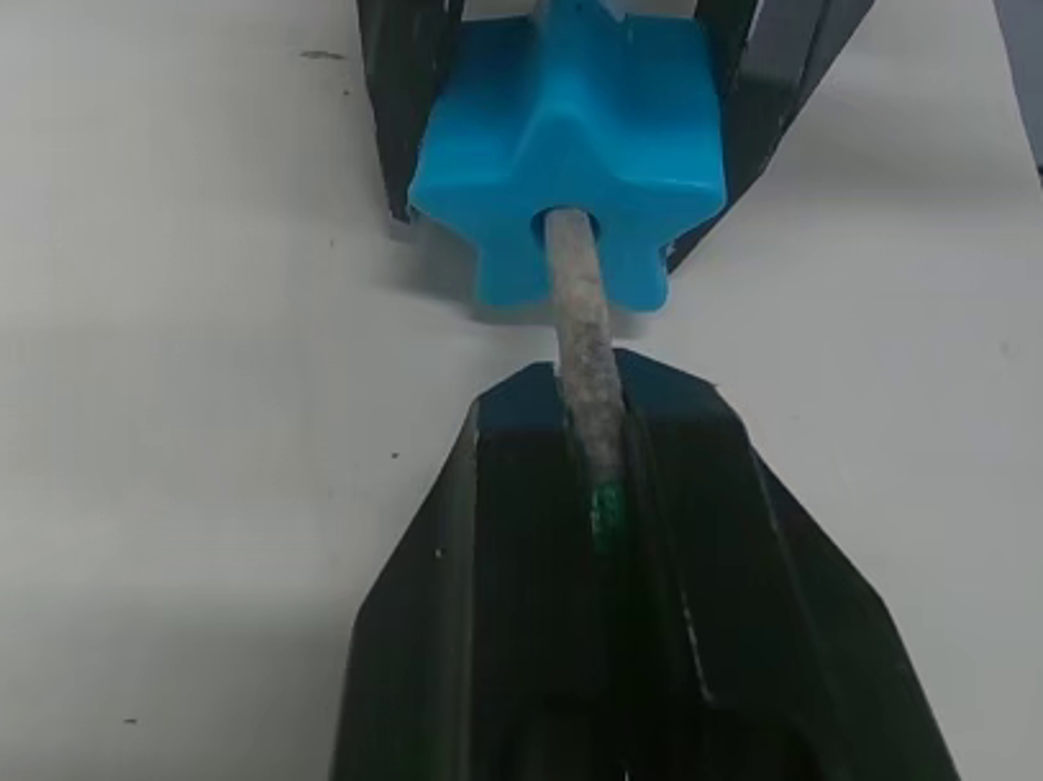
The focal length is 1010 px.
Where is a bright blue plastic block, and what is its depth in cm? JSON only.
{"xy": [580, 106], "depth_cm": 10.1}
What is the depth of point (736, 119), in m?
0.112
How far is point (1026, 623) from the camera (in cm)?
11.4
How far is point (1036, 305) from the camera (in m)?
0.135
